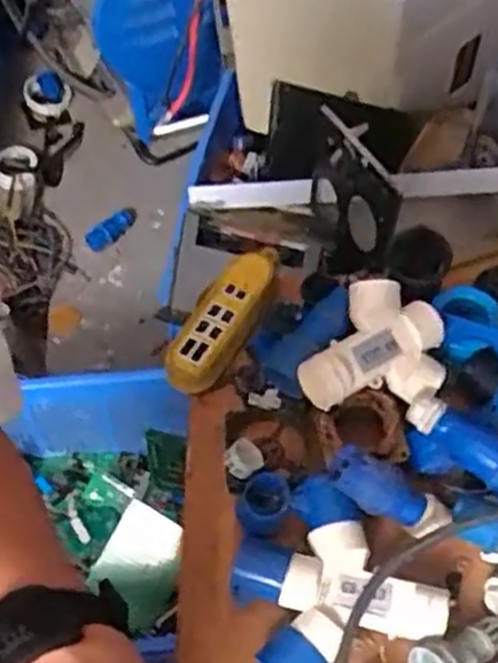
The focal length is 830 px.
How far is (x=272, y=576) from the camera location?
73.9 cm

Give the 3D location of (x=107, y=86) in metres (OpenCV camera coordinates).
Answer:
(-0.319, -0.547, 1.896)

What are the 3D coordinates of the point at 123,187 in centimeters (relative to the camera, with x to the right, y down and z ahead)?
(-29.2, -33.2, 194.1)

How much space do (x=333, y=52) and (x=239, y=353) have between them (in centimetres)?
63.4

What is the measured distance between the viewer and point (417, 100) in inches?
54.75

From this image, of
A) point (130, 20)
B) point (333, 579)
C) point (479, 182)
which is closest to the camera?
point (333, 579)

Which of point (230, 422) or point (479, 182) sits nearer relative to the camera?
point (230, 422)

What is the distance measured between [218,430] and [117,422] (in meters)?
0.620

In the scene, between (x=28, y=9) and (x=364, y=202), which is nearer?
(x=364, y=202)

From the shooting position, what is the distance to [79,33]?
1.710 metres

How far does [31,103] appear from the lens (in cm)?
200.3

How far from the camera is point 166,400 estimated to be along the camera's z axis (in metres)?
1.385

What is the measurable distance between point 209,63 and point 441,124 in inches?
21.41

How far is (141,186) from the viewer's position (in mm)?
1901

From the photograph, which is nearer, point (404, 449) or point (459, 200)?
point (404, 449)

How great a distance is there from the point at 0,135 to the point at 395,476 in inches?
64.03

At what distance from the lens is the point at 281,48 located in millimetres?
1330

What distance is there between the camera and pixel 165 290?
1302 millimetres

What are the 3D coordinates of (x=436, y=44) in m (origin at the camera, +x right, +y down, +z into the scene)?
(0.297, -0.454, 1.354)

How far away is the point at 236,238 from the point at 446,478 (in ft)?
2.191

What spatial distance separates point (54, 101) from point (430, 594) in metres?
1.596

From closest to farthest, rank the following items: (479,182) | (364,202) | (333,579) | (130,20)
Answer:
(333,579) → (364,202) → (479,182) → (130,20)

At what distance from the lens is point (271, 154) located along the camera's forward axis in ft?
5.255
